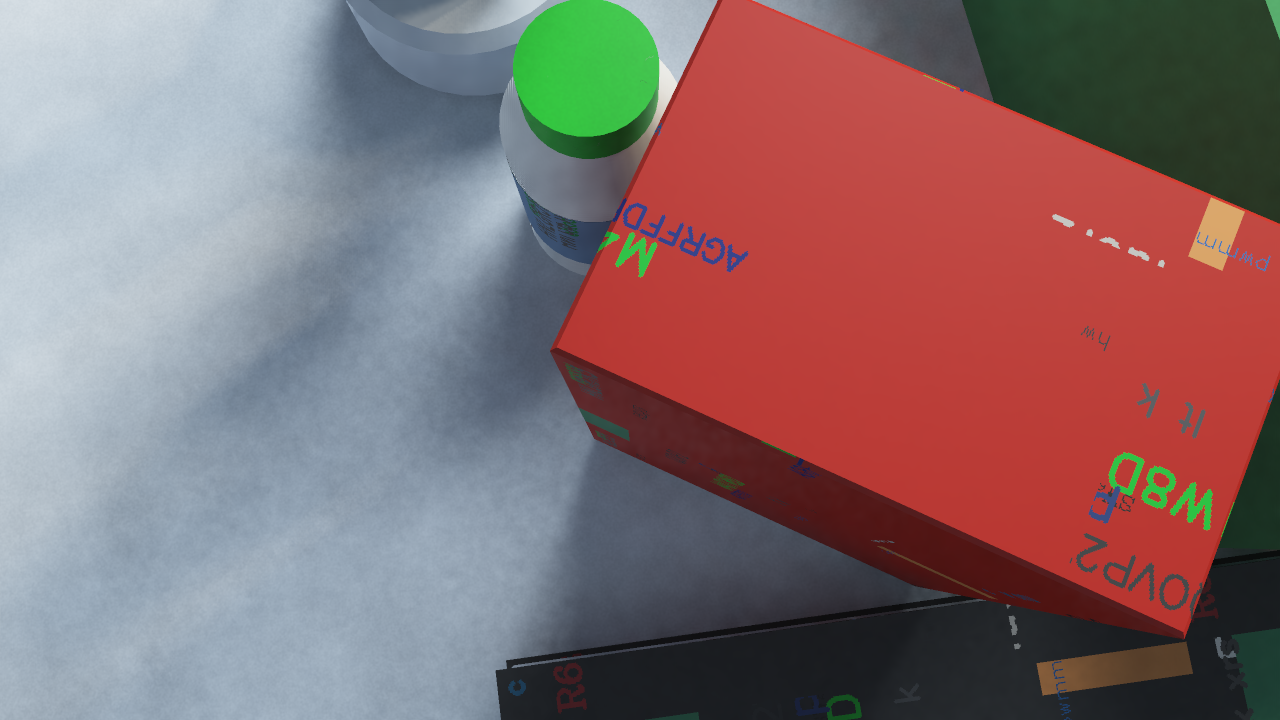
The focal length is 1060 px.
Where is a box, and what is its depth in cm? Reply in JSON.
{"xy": [930, 329], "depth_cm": 15.3}
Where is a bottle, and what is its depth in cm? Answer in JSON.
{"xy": [580, 121], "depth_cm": 21.5}
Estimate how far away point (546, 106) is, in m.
0.216
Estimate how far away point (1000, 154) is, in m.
0.157
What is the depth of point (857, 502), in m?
0.163
